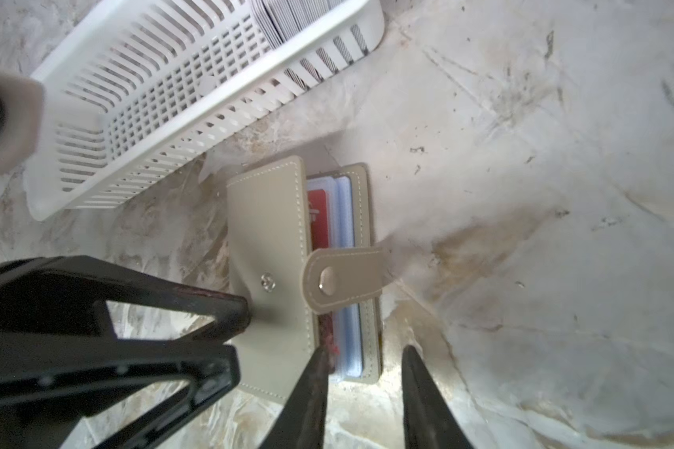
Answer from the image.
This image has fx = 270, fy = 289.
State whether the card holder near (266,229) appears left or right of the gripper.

left

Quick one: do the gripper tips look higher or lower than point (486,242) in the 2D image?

lower

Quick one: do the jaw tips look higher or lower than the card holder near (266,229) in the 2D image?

lower

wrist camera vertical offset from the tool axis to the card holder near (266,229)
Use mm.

up by 24

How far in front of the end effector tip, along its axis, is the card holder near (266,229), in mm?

46

